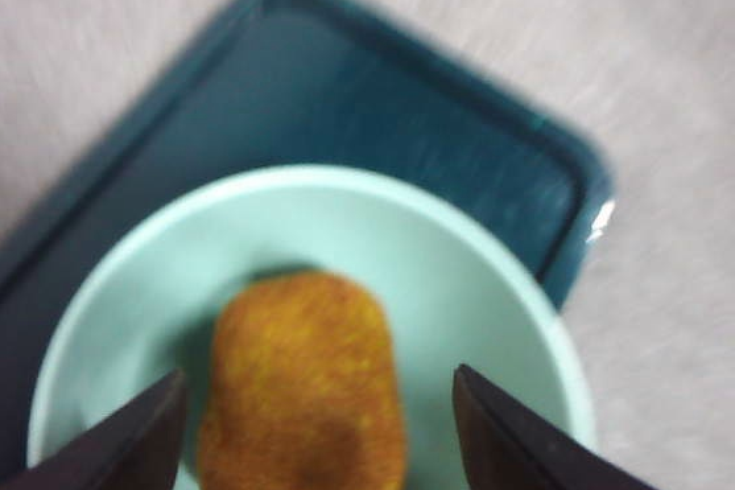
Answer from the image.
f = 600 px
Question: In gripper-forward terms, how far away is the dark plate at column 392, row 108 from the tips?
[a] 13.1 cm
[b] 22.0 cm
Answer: [a] 13.1 cm

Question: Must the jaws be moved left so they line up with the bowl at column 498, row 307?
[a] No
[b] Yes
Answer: [a] No

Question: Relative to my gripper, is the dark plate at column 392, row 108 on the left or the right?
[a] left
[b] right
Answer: [b] right

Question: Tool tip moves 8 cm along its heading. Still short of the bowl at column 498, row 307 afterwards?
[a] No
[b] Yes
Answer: [a] No

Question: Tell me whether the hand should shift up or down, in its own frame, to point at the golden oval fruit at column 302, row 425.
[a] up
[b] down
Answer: [b] down

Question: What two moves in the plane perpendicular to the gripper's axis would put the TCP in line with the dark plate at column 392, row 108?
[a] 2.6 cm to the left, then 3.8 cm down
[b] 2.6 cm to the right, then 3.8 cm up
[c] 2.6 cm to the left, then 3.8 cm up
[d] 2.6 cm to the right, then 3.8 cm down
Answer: [b] 2.6 cm to the right, then 3.8 cm up

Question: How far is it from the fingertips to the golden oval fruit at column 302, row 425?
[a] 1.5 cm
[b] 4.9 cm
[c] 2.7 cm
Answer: [c] 2.7 cm

